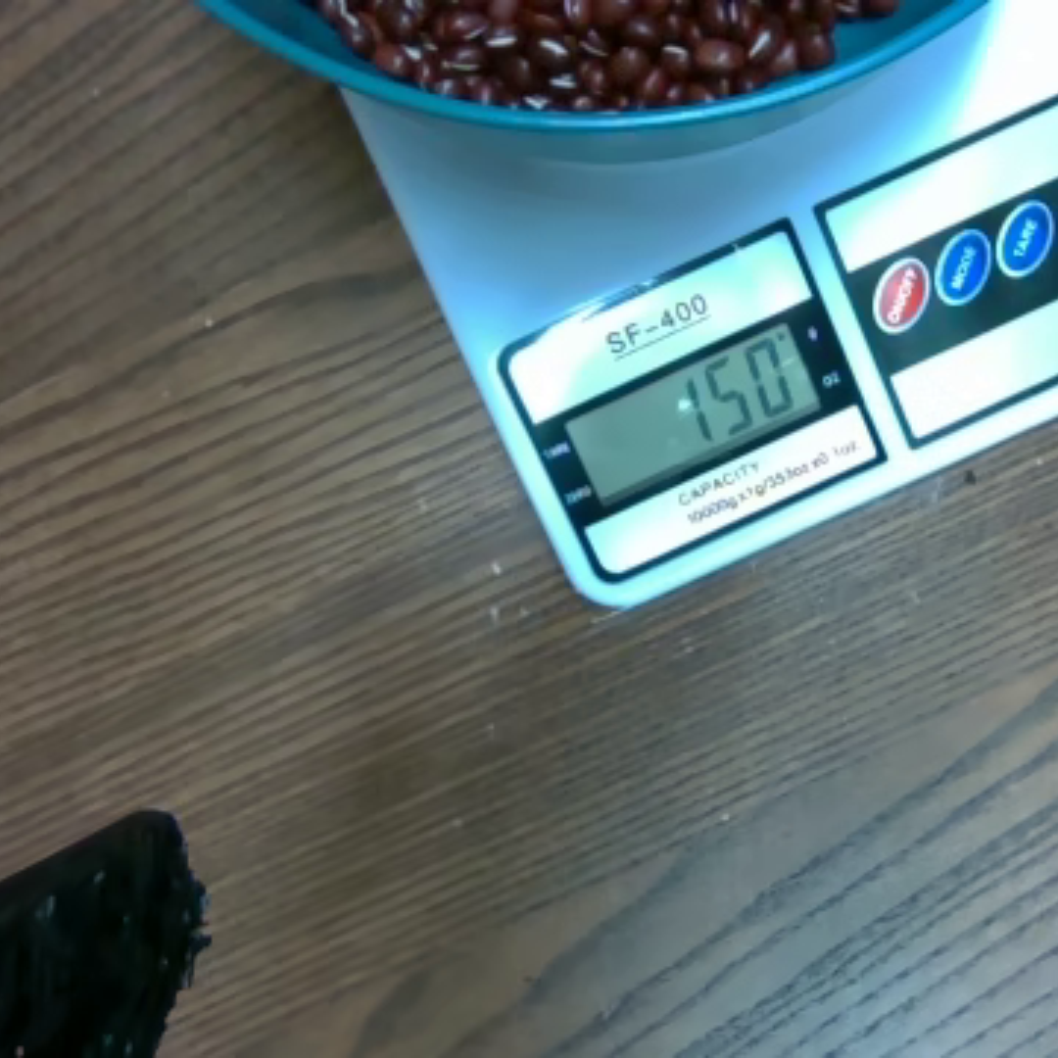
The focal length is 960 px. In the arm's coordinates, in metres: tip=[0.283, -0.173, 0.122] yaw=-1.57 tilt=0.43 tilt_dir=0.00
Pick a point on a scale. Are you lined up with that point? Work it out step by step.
Scale: pixel (771, 318)
Where the gripper would land: (658, 661)
Gap right in the picture: about 0.024 m
Gap up in the picture: about 0.077 m
Picture right, in the arm's axes = (cos(yaw), sin(yaw)) = (cos(-1.57), sin(-1.57)) = (0.001, -1.000)
Picture up, in the arm's axes = (-sin(yaw), cos(yaw)) = (1.000, 0.001)
Move = gap right * picture right + gap up * picture up = 0.024 * (0.001, -1.000) + 0.077 * (1.000, 0.001) = (0.077, -0.024) m
New position = tip + move = (0.283, -0.173) + (0.077, -0.024) = (0.360, -0.197) m
Distance to move = sqrt(0.077^2 + (-0.024)^2) = 0.081 m
Lined up (within 0.02 m)? 0.081 >= 0.02, so no
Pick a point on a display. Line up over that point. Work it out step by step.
Display: pixel (712, 407)
Where the gripper would land: (658, 661)
Gap right in the picture: about 0.011 m
Gap up in the picture: about 0.058 m
Picture right, in the arm's axes = (cos(yaw), sin(yaw)) = (cos(-1.57), sin(-1.57)) = (0.001, -1.000)
Picture up, in the arm's axes = (-sin(yaw), cos(yaw)) = (1.000, 0.001)
Move = gap right * picture right + gap up * picture up = 0.011 * (0.001, -1.000) + 0.058 * (1.000, 0.001) = (0.058, -0.011) m
New position = tip + move = (0.283, -0.173) + (0.058, -0.011) = (0.341, -0.184) m
Distance to move = sqrt(0.058^2 + (-0.011)^2) = 0.059 m
Lined up before the move (within 0.02 m)? 0.059 >= 0.02, so no
